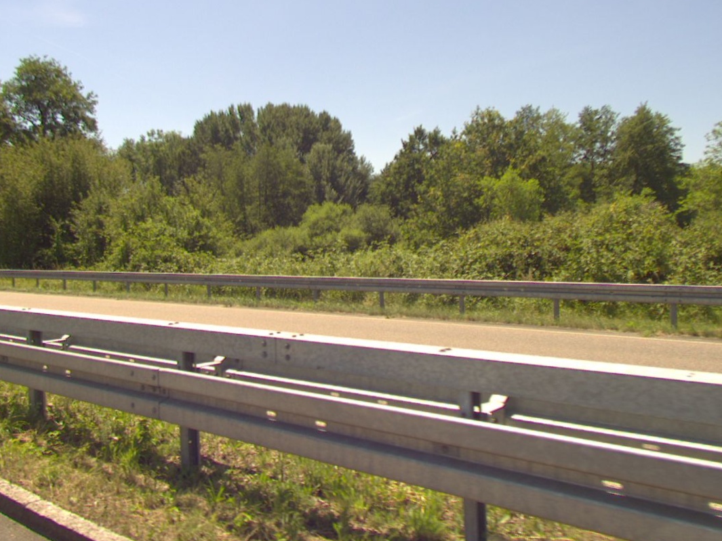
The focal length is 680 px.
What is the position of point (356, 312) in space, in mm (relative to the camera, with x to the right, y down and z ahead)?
(-133, 915, 15284)

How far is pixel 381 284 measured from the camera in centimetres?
1552

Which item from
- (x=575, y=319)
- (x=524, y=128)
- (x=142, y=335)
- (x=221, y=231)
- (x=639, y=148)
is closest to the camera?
(x=142, y=335)

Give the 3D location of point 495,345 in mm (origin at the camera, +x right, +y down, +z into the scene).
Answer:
(1919, 1047, 10046)

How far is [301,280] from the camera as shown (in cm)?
1687

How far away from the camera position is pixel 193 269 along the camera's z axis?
23.8 m

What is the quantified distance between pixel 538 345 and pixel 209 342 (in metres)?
4.98

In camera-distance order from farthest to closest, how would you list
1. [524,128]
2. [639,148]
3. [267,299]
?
[639,148]
[524,128]
[267,299]

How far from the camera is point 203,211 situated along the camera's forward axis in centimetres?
2853

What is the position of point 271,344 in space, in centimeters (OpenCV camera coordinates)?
(-140, 111, 1043)

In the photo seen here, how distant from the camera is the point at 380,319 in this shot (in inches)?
551

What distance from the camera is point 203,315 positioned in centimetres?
1512

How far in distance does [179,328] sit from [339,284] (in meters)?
4.83

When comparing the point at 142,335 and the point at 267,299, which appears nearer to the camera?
the point at 142,335

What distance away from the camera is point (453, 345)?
10.0 metres

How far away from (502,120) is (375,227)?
1323 inches

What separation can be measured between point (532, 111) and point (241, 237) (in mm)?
49930

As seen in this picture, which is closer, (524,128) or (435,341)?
(435,341)

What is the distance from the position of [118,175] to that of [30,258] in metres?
7.11

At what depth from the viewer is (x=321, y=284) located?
16.6 m

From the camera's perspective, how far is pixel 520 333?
11517mm

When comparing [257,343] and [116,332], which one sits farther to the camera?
[116,332]

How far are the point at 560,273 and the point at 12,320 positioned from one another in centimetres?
1235
